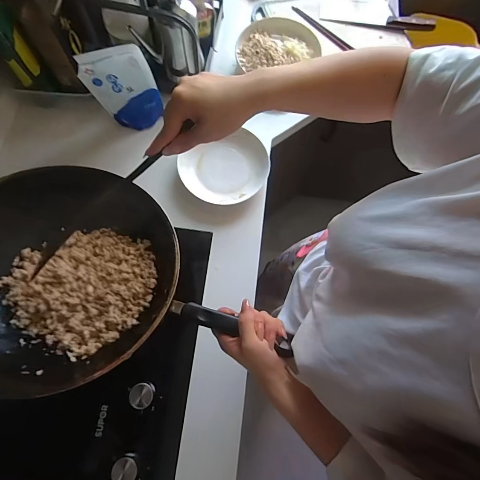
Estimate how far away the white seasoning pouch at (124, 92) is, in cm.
60.2
